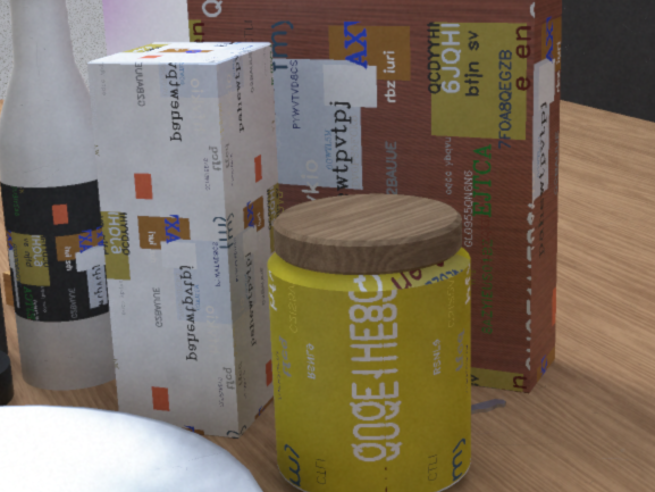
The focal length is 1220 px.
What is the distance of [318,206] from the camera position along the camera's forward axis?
554mm

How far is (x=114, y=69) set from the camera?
570 mm

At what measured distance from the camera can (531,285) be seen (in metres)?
0.631

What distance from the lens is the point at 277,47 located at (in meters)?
0.654

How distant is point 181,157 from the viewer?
0.572m

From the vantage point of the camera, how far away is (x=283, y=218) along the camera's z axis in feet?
1.756

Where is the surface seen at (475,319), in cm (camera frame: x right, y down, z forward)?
(7.8, 3.9, 64.8)

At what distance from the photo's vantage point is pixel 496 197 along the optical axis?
2.049 ft

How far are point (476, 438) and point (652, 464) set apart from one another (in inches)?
3.30

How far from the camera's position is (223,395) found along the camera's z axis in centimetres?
60.1

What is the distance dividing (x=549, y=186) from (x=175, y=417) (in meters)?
0.229

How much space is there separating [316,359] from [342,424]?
0.030 metres

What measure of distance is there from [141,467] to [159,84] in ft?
0.573

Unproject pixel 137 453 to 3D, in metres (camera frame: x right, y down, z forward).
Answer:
(-0.087, 0.095, 0.558)

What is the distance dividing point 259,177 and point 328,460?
6.20 inches

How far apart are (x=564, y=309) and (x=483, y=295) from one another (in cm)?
14.7

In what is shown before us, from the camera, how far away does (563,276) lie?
0.836 m

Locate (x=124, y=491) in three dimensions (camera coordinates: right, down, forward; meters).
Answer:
(-0.090, 0.108, 0.538)
